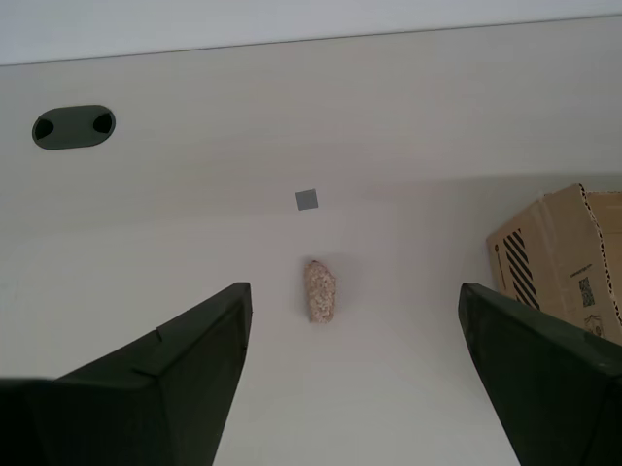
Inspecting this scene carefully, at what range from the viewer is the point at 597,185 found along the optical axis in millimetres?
437

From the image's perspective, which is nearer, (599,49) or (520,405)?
(520,405)

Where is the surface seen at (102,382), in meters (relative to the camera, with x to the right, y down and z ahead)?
(-0.027, 0.018, 0.048)

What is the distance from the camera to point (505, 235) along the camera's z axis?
1.251ft

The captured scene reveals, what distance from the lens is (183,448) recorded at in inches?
2.62

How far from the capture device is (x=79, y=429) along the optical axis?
4.1 cm

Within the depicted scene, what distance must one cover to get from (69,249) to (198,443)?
42.9 cm

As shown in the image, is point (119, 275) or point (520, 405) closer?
point (520, 405)

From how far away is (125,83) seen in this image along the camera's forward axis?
19.28 inches

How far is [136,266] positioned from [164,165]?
125mm

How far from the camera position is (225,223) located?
427 mm

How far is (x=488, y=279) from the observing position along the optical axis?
0.401 m

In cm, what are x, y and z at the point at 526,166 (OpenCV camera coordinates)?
(24.5, -8.4, 44.9)

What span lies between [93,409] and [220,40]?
0.545 meters

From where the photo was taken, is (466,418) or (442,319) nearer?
(466,418)

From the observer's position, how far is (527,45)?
508 millimetres

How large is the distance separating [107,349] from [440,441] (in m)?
0.334

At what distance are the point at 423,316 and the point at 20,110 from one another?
54.6 centimetres

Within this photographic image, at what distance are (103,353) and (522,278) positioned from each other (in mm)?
416

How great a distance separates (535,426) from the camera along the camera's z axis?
7.5 cm

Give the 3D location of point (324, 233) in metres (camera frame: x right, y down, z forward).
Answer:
(0.006, -0.004, 0.423)

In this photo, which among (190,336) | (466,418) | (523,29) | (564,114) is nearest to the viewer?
(190,336)

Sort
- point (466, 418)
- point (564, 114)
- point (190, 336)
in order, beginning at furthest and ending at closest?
point (564, 114)
point (466, 418)
point (190, 336)
